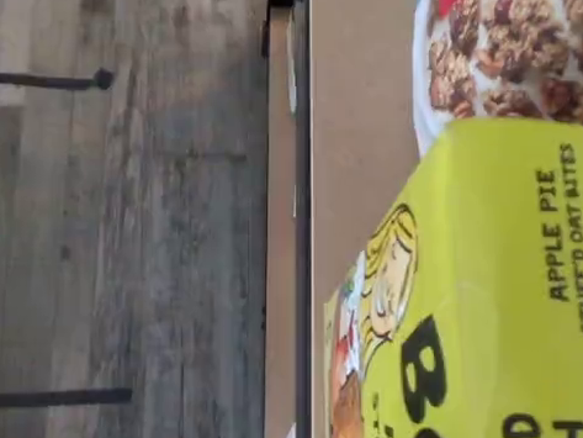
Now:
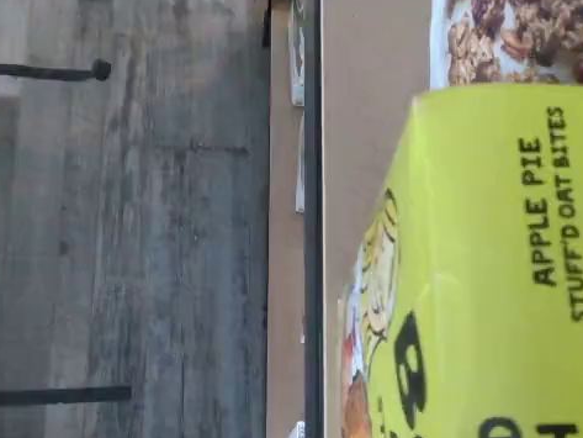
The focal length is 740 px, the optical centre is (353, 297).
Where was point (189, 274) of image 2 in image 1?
[188, 278]
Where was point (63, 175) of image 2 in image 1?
[65, 182]
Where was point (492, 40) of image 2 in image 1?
[468, 58]
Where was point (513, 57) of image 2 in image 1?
[486, 74]
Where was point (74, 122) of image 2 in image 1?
[76, 130]
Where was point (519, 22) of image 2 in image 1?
[492, 43]
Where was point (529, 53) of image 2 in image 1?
[501, 71]
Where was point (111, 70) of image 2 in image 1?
[113, 79]
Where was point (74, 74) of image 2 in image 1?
[76, 83]
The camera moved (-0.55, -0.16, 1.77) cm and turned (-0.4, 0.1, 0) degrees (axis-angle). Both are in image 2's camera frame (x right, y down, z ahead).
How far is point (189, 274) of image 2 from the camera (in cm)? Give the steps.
Match in image 1: (188, 278)
Lens distortion: small
Without the rotation = (188, 278) rotated by (0.4, -0.1, 0) degrees = (187, 273)
Parallax in x = 187 − 189 = -2 px, too small to triangulate
Estimated depth ≈ 102.6 cm
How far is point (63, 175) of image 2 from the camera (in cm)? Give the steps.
Match in image 1: (65, 182)
Lens distortion: small
Without the rotation = (65, 182) rotated by (0.4, -0.1, 0) degrees = (63, 177)
Parallax in y = 177 − 175 = 2 px, too small to triangulate
Estimated depth ≈ 104.0 cm
